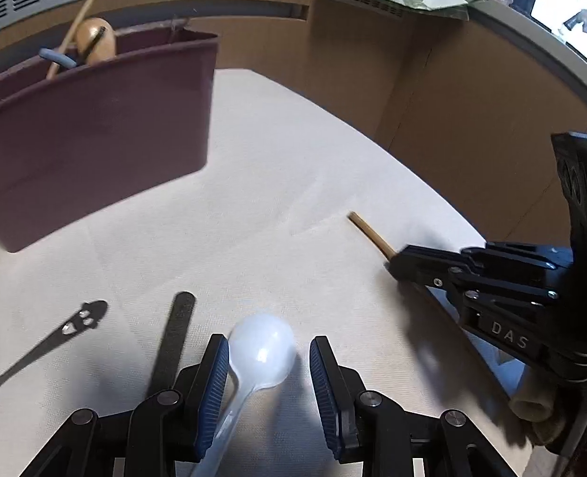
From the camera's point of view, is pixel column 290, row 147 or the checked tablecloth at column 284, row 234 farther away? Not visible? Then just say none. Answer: none
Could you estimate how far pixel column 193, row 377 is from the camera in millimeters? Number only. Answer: 89
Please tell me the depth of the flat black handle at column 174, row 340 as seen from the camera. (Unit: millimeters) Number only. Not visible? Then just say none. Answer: 133
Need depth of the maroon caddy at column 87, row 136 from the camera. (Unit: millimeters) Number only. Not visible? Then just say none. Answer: 133
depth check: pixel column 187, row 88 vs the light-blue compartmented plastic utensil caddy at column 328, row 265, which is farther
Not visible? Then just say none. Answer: none
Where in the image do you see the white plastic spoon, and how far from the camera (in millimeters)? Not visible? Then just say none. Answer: column 262, row 354, 127 millimeters
